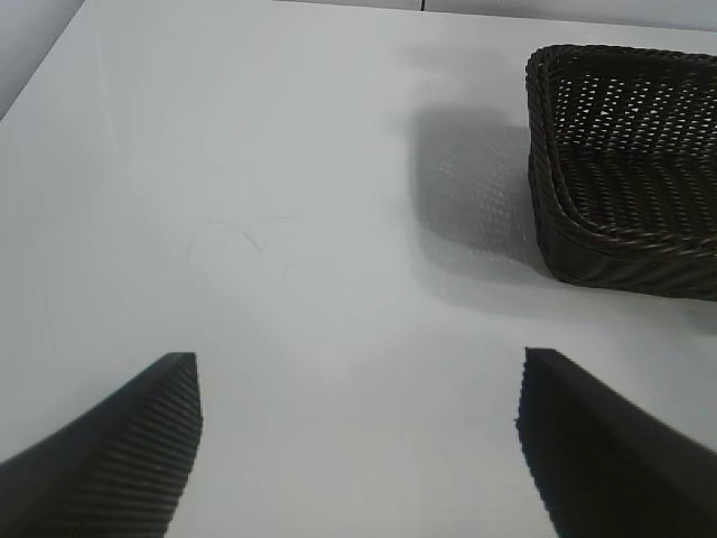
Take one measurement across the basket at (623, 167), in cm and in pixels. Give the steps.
Real span: about 18.8 cm
Opposite edges: (621, 47), (621, 289)
Span in the image = 289 - 47 = 242 px
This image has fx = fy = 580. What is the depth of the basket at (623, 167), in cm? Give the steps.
Distance from the camera = focal length * real span / span in the image = 580 * 18.8 / 242 = 45.1 cm
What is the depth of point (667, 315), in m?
0.423
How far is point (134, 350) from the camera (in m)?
0.377
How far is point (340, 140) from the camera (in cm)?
51.9
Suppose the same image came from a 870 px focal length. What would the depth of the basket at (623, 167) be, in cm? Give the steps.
Distance from the camera = focal length * real span / span in the image = 870 * 18.8 / 242 = 67.6 cm
